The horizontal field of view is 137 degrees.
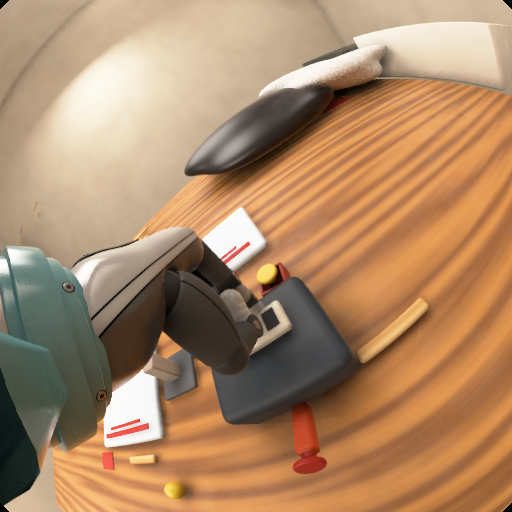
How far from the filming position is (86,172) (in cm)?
130.0

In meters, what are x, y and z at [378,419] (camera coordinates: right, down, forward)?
(0.099, 0.133, 0.117)

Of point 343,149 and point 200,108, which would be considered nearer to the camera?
point 343,149

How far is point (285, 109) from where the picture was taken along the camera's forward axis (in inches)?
18.93

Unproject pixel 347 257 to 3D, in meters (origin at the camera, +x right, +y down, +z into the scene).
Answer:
(0.106, 0.002, 0.233)

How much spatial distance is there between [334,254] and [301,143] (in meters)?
0.380

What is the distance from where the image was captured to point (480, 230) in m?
0.139

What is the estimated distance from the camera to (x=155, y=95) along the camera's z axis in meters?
1.183

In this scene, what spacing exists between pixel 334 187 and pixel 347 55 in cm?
58.3

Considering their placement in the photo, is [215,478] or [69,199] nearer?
[215,478]

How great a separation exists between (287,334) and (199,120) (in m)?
1.755

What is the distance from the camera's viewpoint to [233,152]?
0.490 m

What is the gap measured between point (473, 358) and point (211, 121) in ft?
6.100

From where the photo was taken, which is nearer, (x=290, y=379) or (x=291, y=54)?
(x=290, y=379)

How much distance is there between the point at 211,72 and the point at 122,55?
752 mm

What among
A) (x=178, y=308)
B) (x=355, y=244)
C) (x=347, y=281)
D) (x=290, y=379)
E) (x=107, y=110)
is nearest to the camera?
(x=178, y=308)

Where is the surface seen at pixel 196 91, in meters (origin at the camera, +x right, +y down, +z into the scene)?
(-0.459, -1.270, 1.269)

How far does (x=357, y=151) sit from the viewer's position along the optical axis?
341 millimetres

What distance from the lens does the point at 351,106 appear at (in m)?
0.491

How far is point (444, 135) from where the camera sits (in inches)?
9.09

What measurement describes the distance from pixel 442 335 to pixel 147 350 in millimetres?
209

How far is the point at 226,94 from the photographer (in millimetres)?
1351

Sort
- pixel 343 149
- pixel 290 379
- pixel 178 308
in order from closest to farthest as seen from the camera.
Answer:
pixel 178 308
pixel 290 379
pixel 343 149
